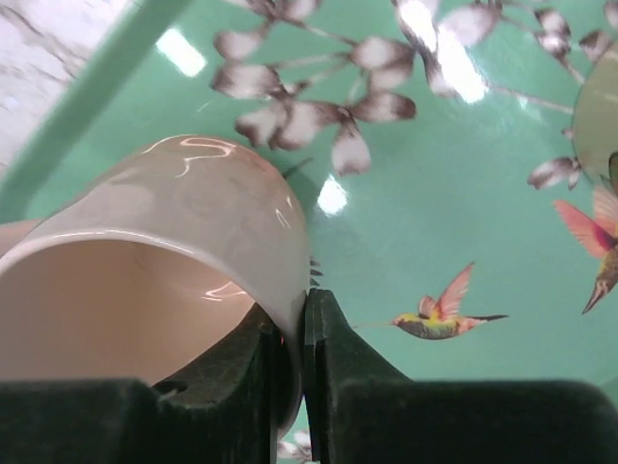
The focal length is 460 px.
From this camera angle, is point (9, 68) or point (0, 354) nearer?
point (0, 354)

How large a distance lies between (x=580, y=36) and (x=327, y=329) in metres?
0.16

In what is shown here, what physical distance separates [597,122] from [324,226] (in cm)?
12.0

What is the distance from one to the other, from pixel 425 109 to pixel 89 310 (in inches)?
5.92

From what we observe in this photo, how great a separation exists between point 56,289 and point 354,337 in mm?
96

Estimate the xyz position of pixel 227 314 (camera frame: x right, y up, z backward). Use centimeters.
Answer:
(-3.3, -3.4, -18.6)

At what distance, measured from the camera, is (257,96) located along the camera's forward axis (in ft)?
0.65

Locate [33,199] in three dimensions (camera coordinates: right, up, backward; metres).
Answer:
(-0.137, 0.016, -0.229)

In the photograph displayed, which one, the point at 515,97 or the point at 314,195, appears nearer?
the point at 515,97

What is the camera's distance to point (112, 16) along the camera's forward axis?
19.1 cm

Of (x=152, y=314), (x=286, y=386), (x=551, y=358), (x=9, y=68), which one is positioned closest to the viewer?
(x=286, y=386)

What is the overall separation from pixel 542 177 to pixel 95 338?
191 mm

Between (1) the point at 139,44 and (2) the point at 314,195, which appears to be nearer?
(1) the point at 139,44

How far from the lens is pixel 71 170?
8.71 inches

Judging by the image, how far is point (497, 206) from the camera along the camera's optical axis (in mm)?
209

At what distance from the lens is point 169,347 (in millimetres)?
173

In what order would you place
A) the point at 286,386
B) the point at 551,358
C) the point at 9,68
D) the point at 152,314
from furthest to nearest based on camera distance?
the point at 551,358 → the point at 9,68 → the point at 152,314 → the point at 286,386

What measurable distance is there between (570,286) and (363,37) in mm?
157

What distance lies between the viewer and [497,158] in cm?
19.9

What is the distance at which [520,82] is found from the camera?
18.4 centimetres

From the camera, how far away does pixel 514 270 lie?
0.22m

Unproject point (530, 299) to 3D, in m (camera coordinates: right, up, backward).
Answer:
(0.113, -0.035, -0.230)

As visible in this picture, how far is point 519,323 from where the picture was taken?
23.7 cm
